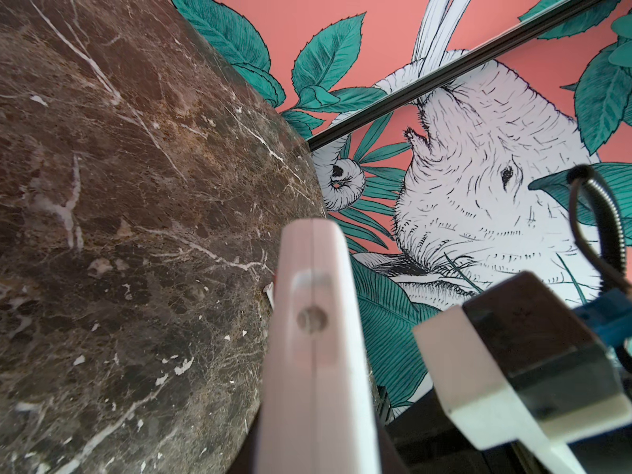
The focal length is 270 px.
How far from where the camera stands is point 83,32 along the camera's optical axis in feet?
0.780

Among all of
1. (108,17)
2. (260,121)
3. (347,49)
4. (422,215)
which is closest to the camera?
(108,17)

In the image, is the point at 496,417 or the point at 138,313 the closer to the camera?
the point at 496,417

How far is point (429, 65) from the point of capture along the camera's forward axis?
73.1cm

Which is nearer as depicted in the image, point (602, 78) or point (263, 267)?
point (263, 267)

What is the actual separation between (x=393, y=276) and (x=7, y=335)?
743 mm

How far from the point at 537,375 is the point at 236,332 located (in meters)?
0.282

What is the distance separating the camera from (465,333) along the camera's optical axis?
9.2 centimetres

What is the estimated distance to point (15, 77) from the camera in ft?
0.594

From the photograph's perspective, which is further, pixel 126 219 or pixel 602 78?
pixel 602 78

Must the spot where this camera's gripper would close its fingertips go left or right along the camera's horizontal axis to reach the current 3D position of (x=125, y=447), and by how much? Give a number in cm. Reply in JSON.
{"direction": "left", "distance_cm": 12.5}

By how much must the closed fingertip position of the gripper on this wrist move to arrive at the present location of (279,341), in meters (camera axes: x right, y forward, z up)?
(-0.008, -0.027, 0.023)

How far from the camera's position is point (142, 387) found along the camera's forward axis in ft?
0.652

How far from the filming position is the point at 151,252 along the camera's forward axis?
0.237 m

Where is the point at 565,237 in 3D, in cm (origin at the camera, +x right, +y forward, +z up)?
(58.8, 63.1, -0.1)

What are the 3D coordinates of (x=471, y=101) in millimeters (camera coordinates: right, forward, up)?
(435, 738, 356)

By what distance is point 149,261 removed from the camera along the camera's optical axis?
23.4cm

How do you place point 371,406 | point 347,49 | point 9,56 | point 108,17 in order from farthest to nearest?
point 347,49, point 108,17, point 9,56, point 371,406

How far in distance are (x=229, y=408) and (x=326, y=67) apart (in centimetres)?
66.8

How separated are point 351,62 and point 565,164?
22.40 inches

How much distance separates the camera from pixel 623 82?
61.1 centimetres

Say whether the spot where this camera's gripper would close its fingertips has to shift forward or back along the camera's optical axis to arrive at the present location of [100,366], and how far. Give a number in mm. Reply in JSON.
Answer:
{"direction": "forward", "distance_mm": 84}

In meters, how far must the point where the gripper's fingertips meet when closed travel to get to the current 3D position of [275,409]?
0.038

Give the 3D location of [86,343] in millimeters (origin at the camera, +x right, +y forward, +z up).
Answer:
(-151, 175, -65)

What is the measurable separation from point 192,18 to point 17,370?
517 millimetres

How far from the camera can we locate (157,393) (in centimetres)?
20.8

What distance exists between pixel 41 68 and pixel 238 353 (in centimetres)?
28.8
